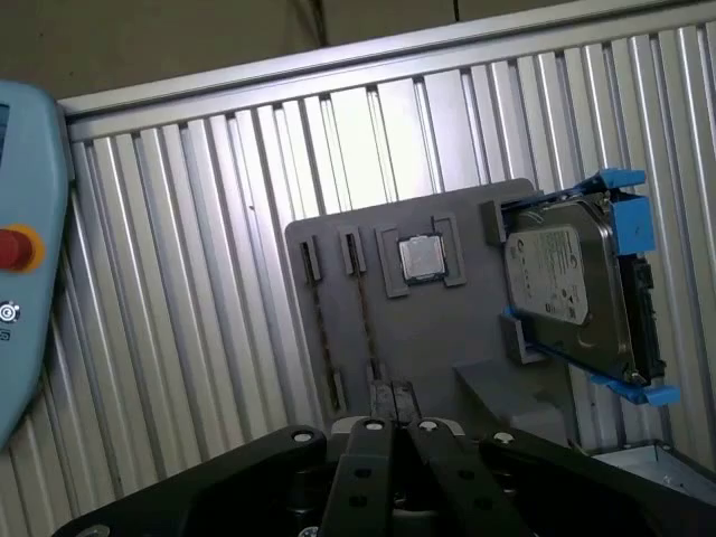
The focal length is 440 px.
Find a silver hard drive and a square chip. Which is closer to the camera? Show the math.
Silver hard drive: at (564, 285), depth ≈ 26.7 cm
Square chip: at (421, 257), depth ≈ 35.0 cm
Compare the depths: 26.7 < 35.0
Closer to the camera: silver hard drive
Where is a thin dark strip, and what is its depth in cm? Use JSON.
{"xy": [365, 323], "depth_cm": 36.2}
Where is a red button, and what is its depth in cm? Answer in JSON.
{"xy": [17, 246], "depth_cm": 31.6}
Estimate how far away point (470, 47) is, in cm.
36.0
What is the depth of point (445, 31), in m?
0.355
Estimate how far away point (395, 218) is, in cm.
35.8
